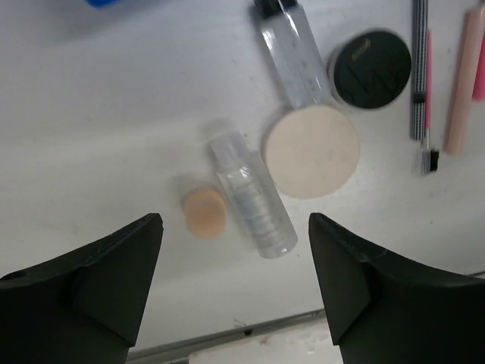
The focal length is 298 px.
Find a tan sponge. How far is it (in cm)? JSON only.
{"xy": [203, 214], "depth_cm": 24.7}
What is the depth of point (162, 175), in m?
0.273
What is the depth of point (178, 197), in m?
0.282
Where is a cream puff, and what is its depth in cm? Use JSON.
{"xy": [311, 152], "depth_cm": 27.7}
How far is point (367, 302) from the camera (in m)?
0.077
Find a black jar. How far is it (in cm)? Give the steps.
Position in the image: (369, 59)
Edges: (369, 30), (369, 108)
Apparent size = 108 - 30 = 78 px
Physical size ≈ 6.0 cm
Distance from the camera = focal length × physical size / apparent size = 298 × 6.0 / 78 = 22.9 cm
